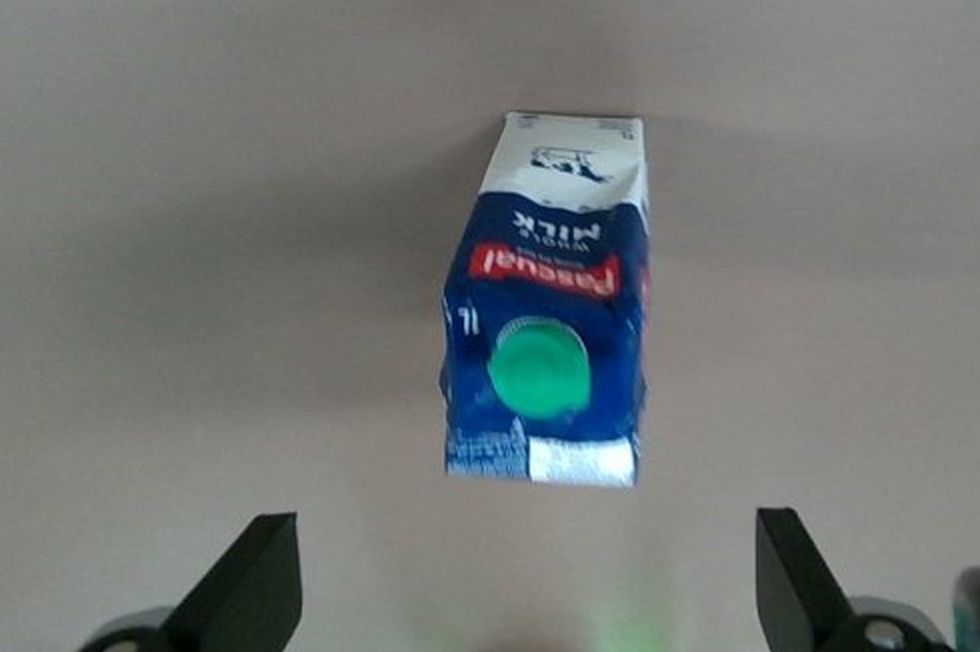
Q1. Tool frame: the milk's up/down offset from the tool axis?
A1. Up: 1.6 centimeters.

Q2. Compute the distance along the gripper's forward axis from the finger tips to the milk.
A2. 9.7 centimeters.

